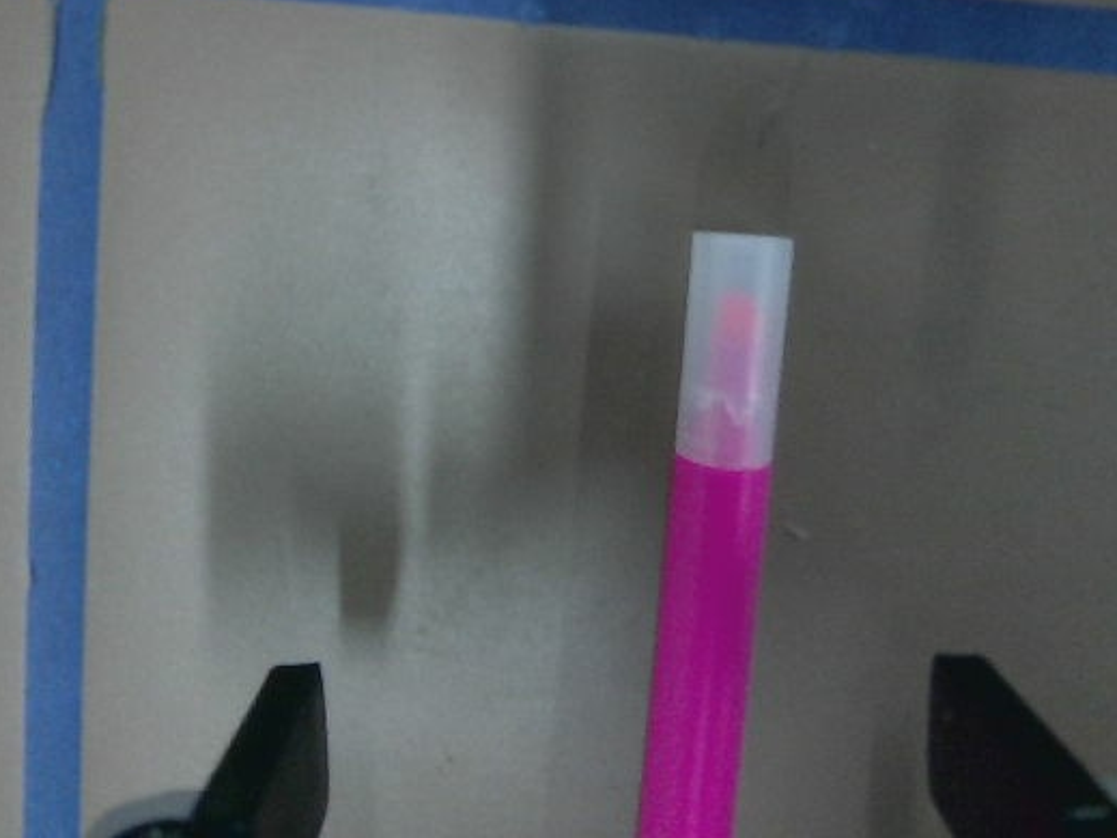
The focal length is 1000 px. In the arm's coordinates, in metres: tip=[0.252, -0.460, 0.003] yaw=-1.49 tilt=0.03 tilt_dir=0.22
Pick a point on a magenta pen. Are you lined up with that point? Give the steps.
Magenta pen: at (711, 623)
Going straight down, the gripper lands at: (617, 656)
Error right in the picture ≈ 0.014 m
Error up in the picture ≈ 0.009 m
Picture right, in the arm's axes = (cos(yaw), sin(yaw)) = (cos(-1.49), sin(-1.49)) = (0.081, -0.997)
Picture up, in the arm's axes = (-sin(yaw), cos(yaw)) = (0.997, 0.081)
Move = error right · picture right + error up · picture up = 0.014 · (0.081, -0.997) + 0.009 · (0.997, 0.081) = (0.010, -0.013) m
Target = tip + move = (0.252, -0.460) + (0.010, -0.013) = (0.262, -0.473) m
Length of the move = √(0.010² + (-0.013)²) = 0.016 m
Lined up (within 0.02 m)? 0.016 < 0.02, so yes
